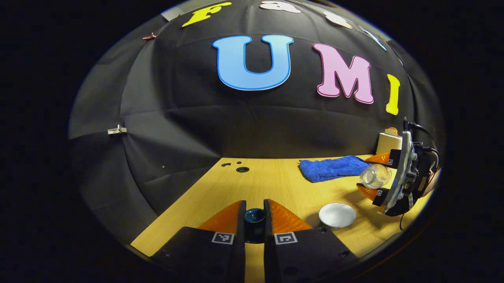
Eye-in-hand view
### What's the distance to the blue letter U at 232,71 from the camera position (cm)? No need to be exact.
41 centimeters

